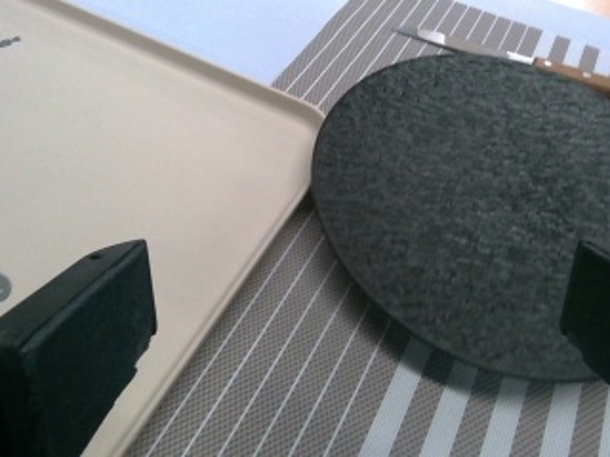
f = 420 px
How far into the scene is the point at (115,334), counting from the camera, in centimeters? 7.7 centimeters
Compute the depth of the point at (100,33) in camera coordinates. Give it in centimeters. 30.7 centimeters
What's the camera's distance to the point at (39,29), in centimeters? 30.8 centimeters
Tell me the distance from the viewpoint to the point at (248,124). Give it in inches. 10.5 inches
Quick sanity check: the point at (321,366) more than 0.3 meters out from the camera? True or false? false
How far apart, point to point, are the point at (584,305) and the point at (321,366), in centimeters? 12.8 centimeters
